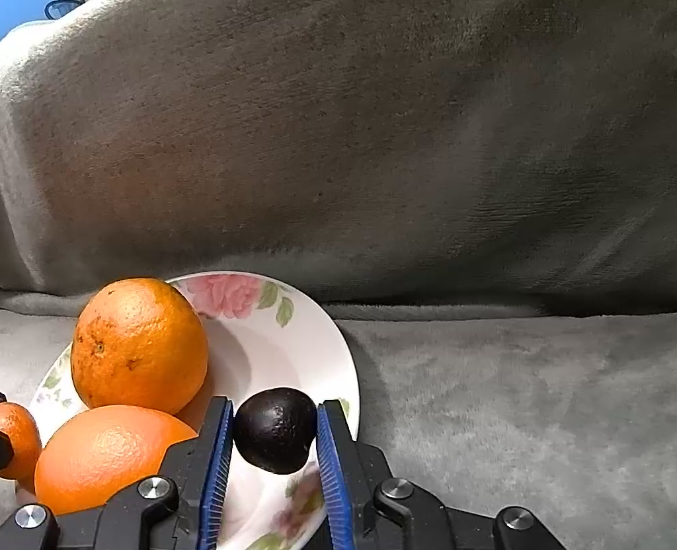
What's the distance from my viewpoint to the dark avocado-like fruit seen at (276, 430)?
11.1 cm
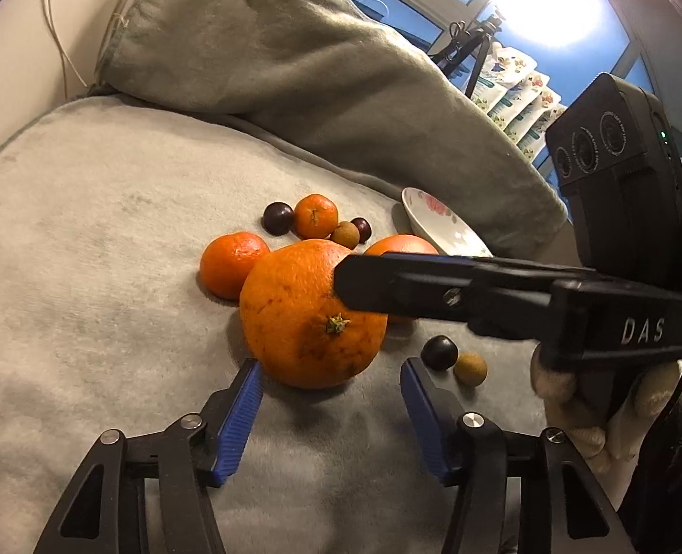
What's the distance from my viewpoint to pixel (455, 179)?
41.4 cm
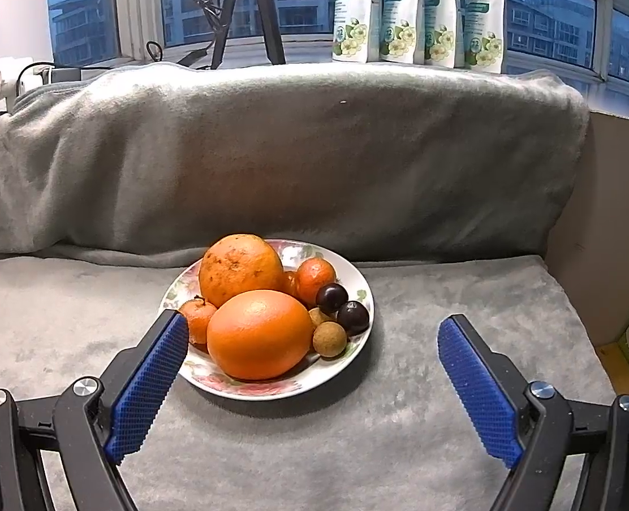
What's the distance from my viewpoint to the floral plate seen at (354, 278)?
30.3 cm
